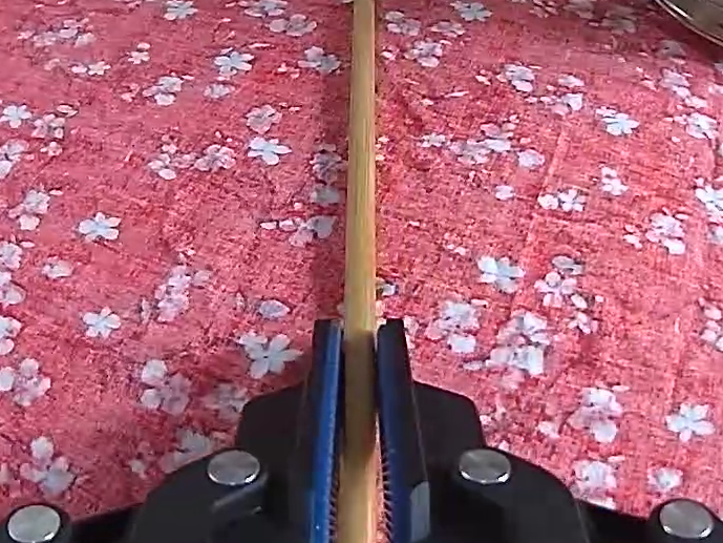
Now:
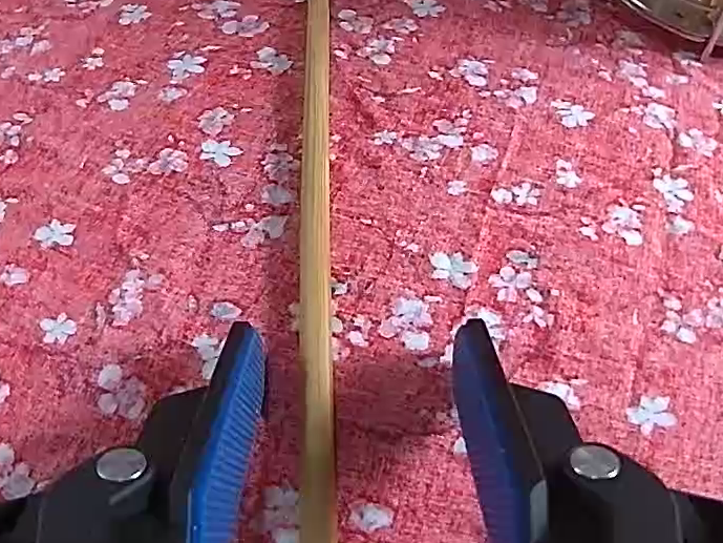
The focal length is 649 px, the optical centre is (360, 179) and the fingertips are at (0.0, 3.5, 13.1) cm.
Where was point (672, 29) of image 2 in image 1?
[714, 40]
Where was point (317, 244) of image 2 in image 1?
[361, 244]
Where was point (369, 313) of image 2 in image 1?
[416, 315]
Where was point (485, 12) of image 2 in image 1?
[531, 17]
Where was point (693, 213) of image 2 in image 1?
out of view
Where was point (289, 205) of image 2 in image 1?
[337, 205]
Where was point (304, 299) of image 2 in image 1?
[349, 300]
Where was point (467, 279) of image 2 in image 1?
[513, 284]
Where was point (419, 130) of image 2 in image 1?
[466, 134]
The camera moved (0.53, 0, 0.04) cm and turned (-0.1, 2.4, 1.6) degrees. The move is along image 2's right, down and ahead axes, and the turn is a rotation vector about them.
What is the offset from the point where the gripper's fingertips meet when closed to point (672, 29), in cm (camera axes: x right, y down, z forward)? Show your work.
In image 1: (714, 40)
Lens distortion: too large to triangulate
Depth ≈ 19.6 cm
Right of the camera ≈ 10.5 cm
Down from the camera ≈ -5.0 cm
From the fingertips = (right, down, depth) - fingertips = (10.5, -5.0, 19.6) - (0.0, 3.5, 13.1) = (10.5, -8.5, 6.5) cm
Between the fingers? no
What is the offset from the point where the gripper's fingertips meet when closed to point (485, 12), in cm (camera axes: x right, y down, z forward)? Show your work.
In image 1: (531, 17)
Lens distortion: too large to triangulate
Depth ≈ 20.7 cm
Right of the camera ≈ 4.1 cm
Down from the camera ≈ -5.5 cm
From the fingertips = (right, down, depth) - fingertips = (4.1, -5.5, 20.7) - (0.0, 3.5, 13.1) = (4.1, -9.0, 7.6) cm
Between the fingers? no
